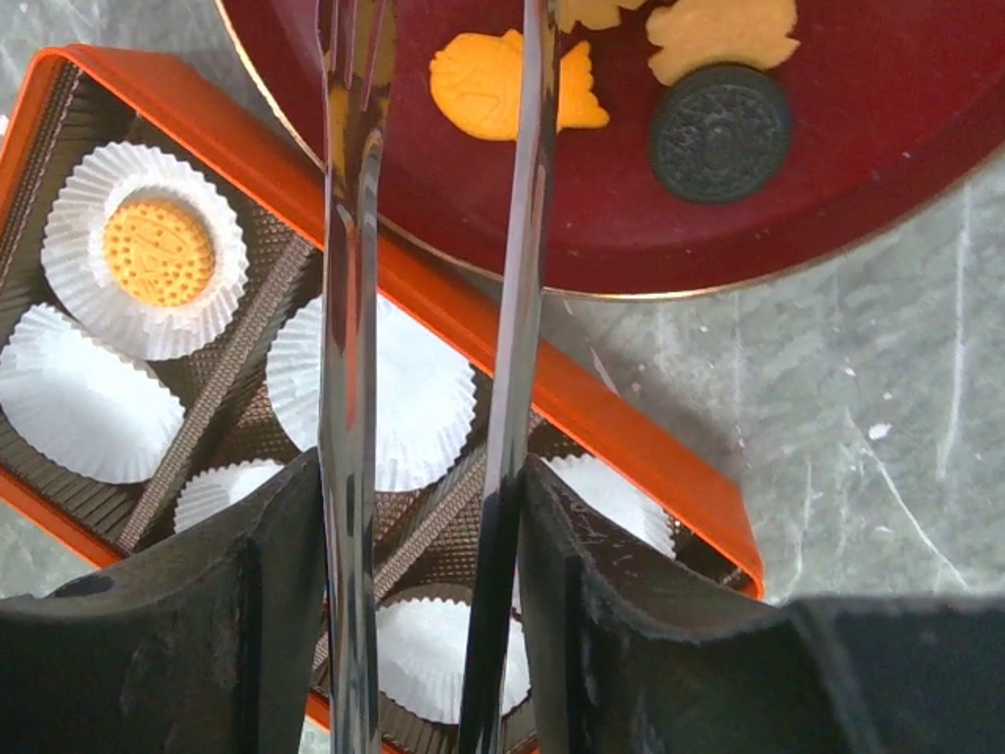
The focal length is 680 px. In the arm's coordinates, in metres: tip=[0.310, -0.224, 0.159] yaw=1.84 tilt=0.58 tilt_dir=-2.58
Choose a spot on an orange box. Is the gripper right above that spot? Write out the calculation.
Orange box: at (178, 102)
Where the gripper would land: (485, 346)
Offset right in the image: about -0.113 m
Offset up in the image: about 0.080 m
Image right, in the arm's axes = (cos(yaw), sin(yaw)) = (cos(1.84), sin(1.84)) = (-0.266, 0.964)
Image up, in the arm's axes = (-sin(yaw), cos(yaw)) = (-0.964, -0.266)
Move = offset right * image right + offset up * image up = -0.113 * (-0.266, 0.964) + 0.080 * (-0.964, -0.266) = (-0.047, -0.130) m
Target = tip + move = (0.310, -0.224) + (-0.047, -0.130) = (0.263, -0.354) m
Length of the move = sqrt((-0.047)^2 + (-0.130)^2) = 0.138 m
Lined up (within 0.02 m)? 0.138 >= 0.02, so no
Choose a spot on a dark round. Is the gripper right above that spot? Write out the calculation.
Dark round: at (719, 134)
Where the gripper would land: (485, 346)
Offset right in the image: about 0.073 m
Offset up in the image: about 0.070 m
Image right, in the arm's axes = (cos(yaw), sin(yaw)) = (cos(1.84), sin(1.84)) = (-0.266, 0.964)
Image up, in the arm's axes = (-sin(yaw), cos(yaw)) = (-0.964, -0.266)
Move = offset right * image right + offset up * image up = 0.073 * (-0.266, 0.964) + 0.070 * (-0.964, -0.266) = (-0.087, 0.052) m
Target = tip + move = (0.310, -0.224) + (-0.087, 0.052) = (0.223, -0.172) m
Length of the move = sqrt((-0.087)^2 + 0.052^2) = 0.101 m
Lined up (within 0.02 m)? 0.101 >= 0.02, so no
